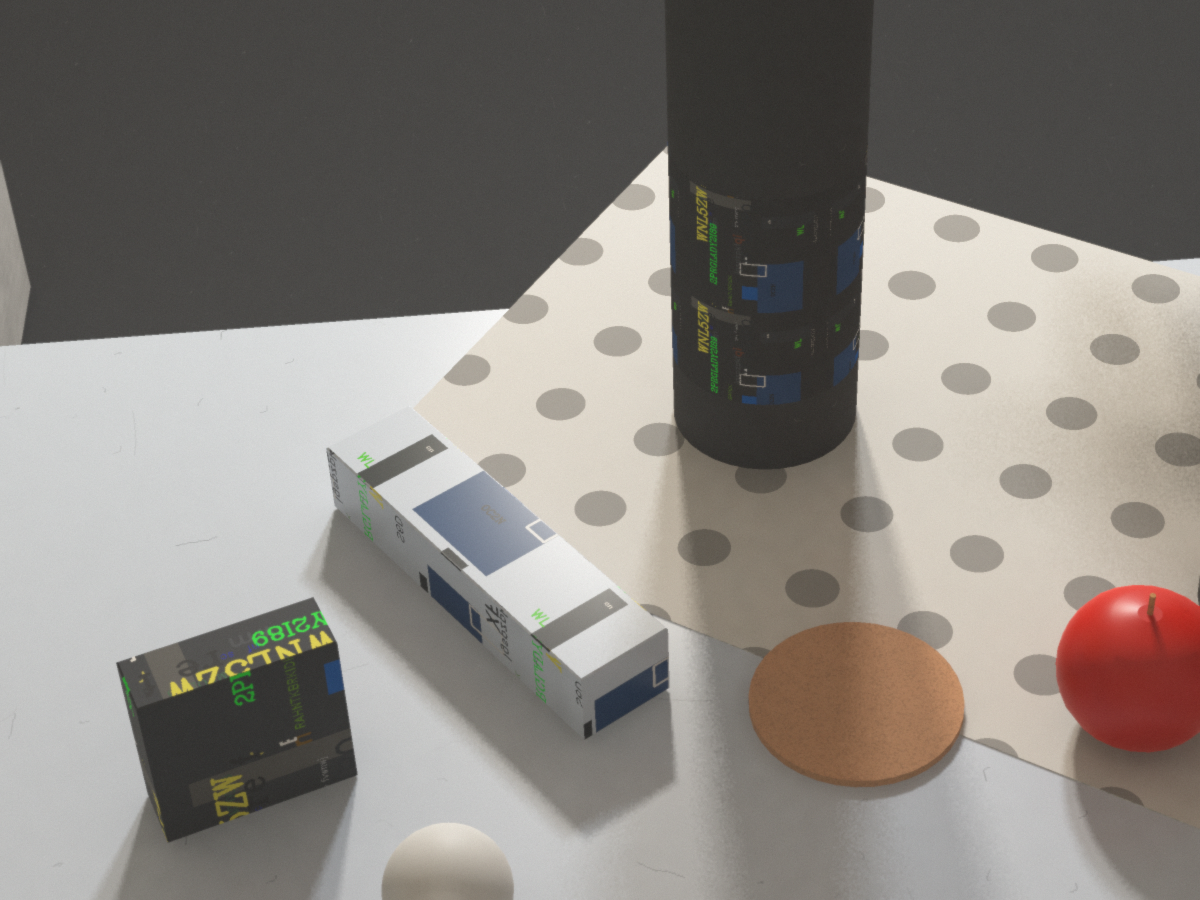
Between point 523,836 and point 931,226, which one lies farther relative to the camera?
point 931,226

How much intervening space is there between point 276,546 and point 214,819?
0.165 m

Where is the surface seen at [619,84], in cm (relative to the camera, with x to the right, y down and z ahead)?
(2.4, -44.8, 302.5)

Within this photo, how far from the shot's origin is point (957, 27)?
309.4 cm

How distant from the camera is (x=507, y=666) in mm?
1065

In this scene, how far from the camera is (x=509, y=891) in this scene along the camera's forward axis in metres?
0.938

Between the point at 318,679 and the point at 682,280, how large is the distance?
26.0cm

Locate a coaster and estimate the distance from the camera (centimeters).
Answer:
(856,704), 103.8 centimeters

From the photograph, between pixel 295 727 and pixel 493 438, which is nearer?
pixel 295 727

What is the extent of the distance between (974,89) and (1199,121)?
0.883 ft

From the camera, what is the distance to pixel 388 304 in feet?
8.906

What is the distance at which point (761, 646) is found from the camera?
3.512 feet

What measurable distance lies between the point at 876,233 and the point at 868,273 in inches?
1.37

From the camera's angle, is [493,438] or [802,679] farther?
[493,438]

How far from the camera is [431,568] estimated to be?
42.72 inches

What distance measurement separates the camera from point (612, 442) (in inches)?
46.24

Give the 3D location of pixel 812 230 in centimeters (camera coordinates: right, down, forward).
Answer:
(9.2, -9.5, 106.8)

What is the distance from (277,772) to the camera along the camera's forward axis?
100.2 cm
